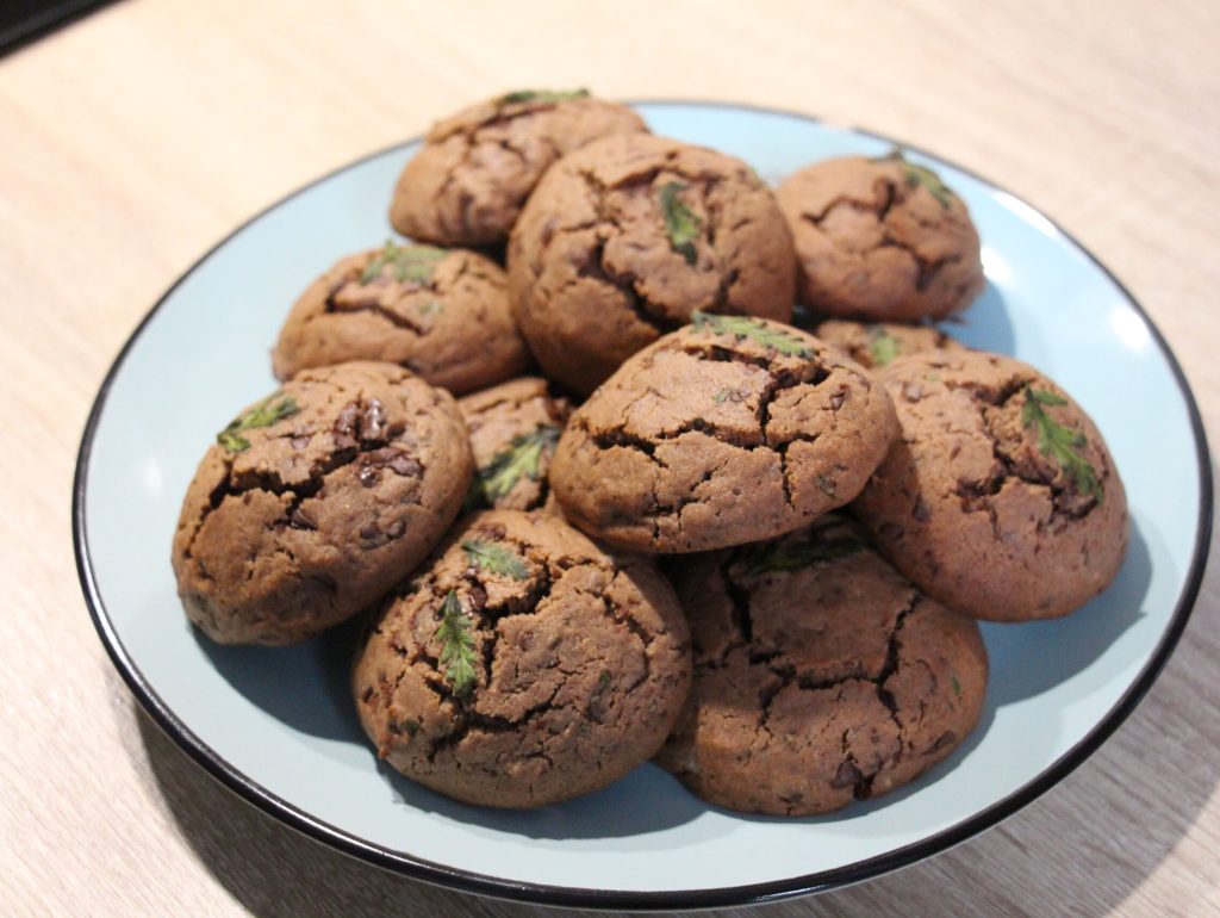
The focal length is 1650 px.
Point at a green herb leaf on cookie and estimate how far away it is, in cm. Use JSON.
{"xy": [752, 333], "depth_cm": 32.9}
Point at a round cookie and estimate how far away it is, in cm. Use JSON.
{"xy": [721, 440], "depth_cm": 31.2}
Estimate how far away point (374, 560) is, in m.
0.320
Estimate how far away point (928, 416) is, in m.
0.338
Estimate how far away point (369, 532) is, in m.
0.320
